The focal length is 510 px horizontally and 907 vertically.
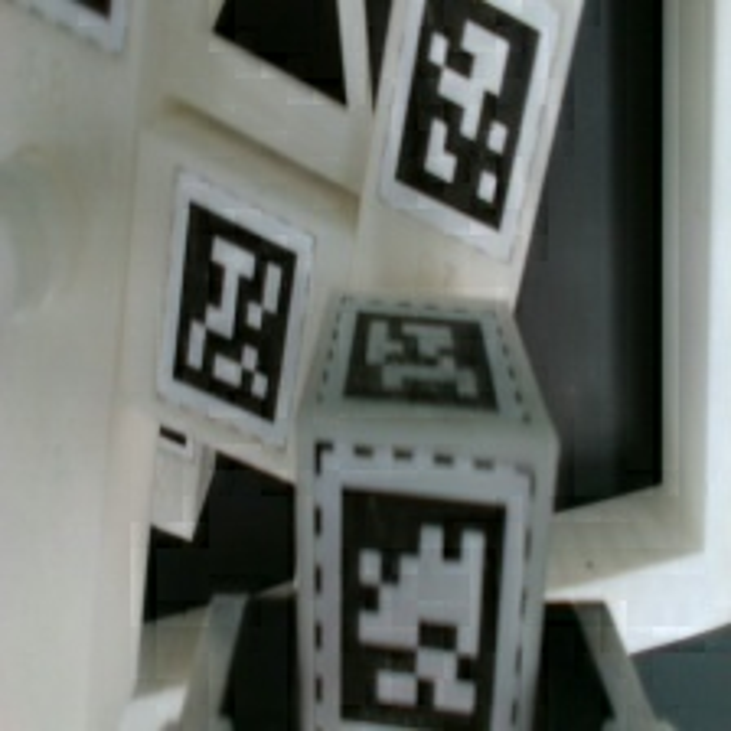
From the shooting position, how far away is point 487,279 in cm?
12.8

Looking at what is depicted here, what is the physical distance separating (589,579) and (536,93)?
11.4 cm

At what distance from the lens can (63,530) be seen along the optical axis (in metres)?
0.137

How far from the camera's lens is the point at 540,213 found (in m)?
0.193

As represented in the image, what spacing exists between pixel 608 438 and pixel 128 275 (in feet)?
0.586

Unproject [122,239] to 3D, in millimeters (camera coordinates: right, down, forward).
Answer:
(-62, -17, 129)

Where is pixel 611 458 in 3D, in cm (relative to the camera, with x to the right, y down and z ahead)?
(9.8, 2.3, 21.1)

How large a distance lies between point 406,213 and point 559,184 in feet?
0.296

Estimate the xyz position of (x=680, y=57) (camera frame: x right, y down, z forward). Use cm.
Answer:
(10.4, -5.7, 17.4)

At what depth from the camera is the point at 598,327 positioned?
0.659 feet

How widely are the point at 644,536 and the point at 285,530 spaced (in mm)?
142

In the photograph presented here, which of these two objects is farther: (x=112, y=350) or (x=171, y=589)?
(x=171, y=589)

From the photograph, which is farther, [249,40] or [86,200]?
[249,40]

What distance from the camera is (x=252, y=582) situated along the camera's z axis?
0.730 feet

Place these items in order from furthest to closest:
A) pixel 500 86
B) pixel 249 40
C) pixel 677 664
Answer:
pixel 677 664 > pixel 249 40 > pixel 500 86

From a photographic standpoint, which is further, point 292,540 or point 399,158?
point 292,540

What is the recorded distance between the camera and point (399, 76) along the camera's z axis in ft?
0.395

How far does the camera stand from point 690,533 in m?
0.191

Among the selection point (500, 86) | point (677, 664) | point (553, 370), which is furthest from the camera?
point (677, 664)

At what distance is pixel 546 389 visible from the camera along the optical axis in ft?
0.675

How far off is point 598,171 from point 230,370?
0.453 feet

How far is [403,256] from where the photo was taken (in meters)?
0.128
